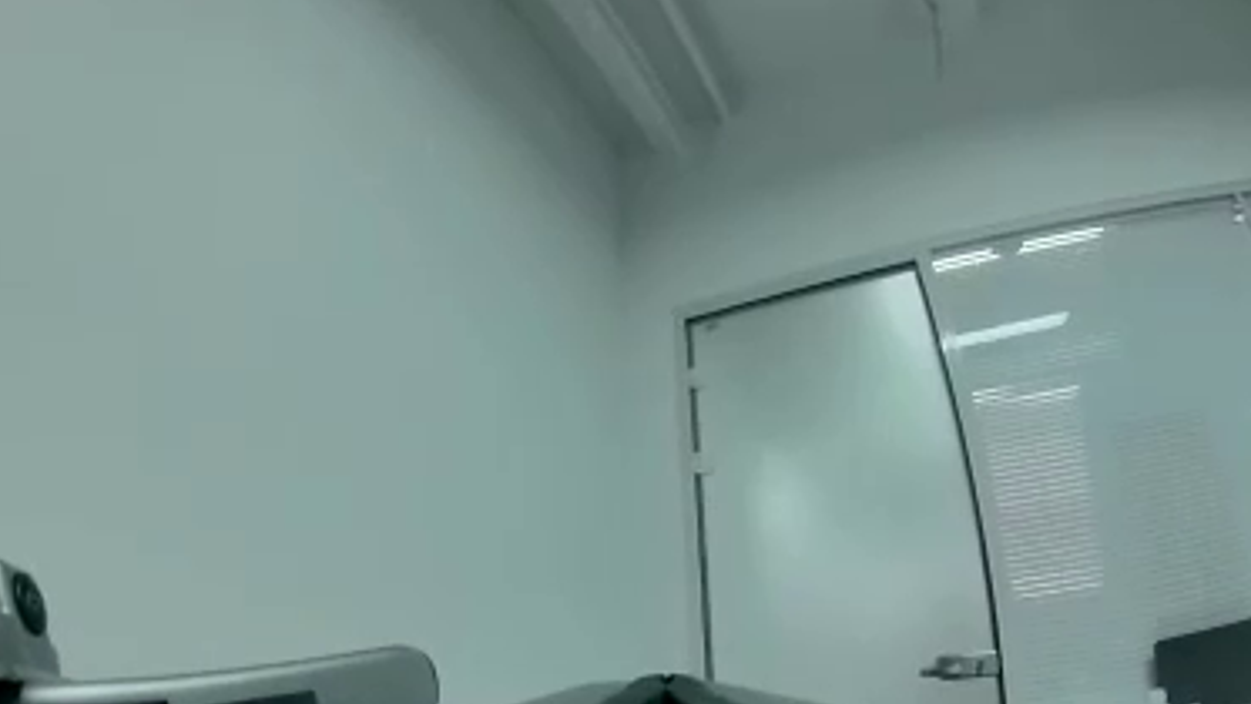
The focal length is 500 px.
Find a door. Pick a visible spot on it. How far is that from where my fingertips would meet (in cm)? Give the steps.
Where the fingertips would meet: at (640, 664), depth ≈ 10.7 cm
Door: at (843, 504), depth ≈ 158.0 cm
Ahead = object depth − fingertip depth = 158.0 − 10.7 = 147.3 cm
Right of the fingertips ≈ 56.2 cm
Down from the fingertips ≈ 19.9 cm
Distance = √(ahead² + right² + down²) = √(147.3² + 56.2² + 19.9²) = 158.9 cm
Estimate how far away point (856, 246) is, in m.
1.784
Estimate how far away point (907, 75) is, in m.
1.899
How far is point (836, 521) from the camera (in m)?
1.574
